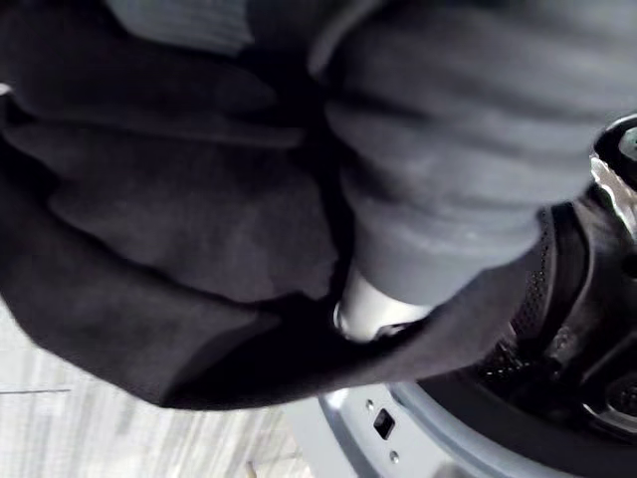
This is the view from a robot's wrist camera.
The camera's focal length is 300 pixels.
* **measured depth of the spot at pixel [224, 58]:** 8.0 cm
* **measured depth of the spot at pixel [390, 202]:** 5.8 cm
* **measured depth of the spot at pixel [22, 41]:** 8.2 cm
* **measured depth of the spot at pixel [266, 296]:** 9.7 cm
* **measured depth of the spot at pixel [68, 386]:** 53.6 cm
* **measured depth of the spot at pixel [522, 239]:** 6.0 cm
